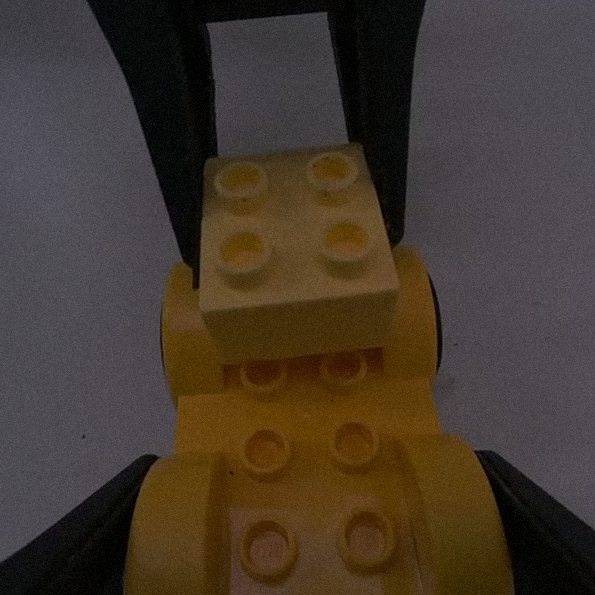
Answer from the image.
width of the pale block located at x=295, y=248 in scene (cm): 3.3
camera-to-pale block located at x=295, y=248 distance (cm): 8.5
